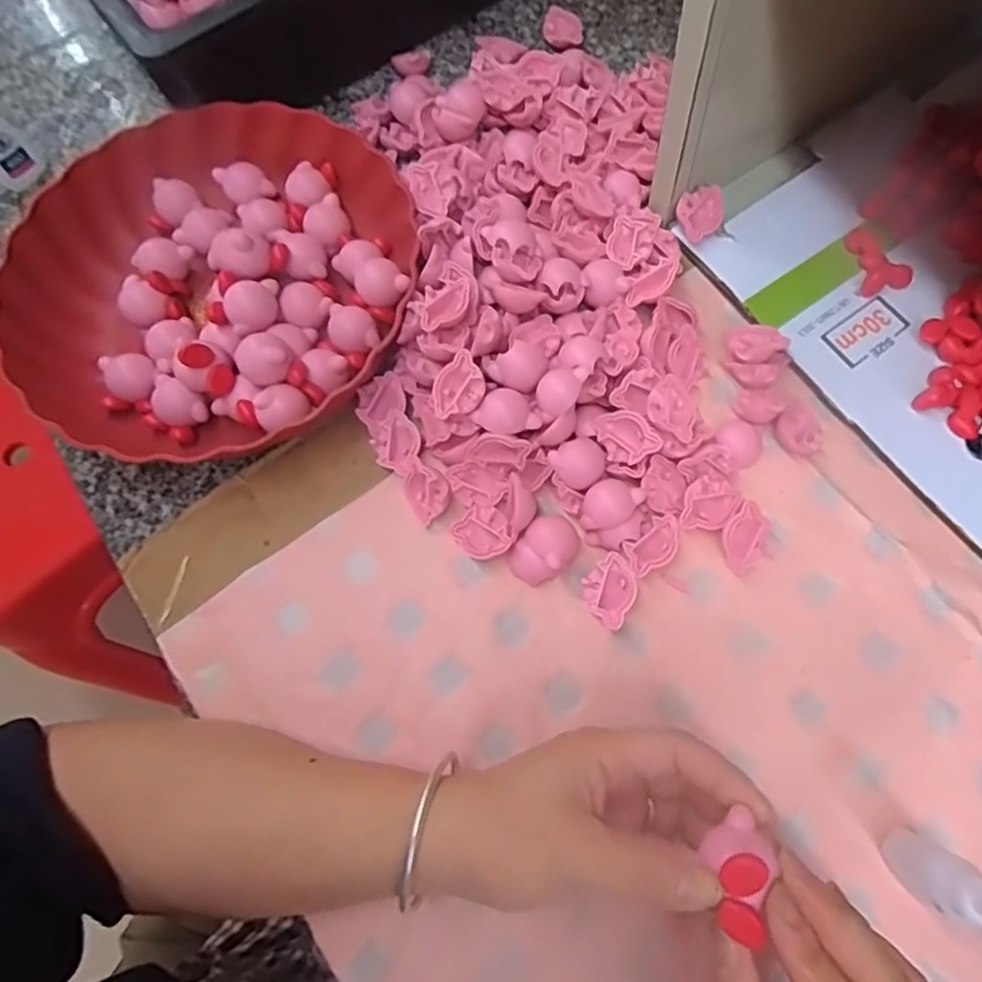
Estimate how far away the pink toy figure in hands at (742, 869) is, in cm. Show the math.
Opposite edges: (727, 813), (761, 948)
True span: about 4.9 cm
Span in pixels = sqrt((761 - 727)^2 + (948 - 813)^2) = 139 px
Focal length: about 660 px
Distance from the camera = focal length * true span / span in pixels = 660 * 4.9 / 139 = 23.3 cm
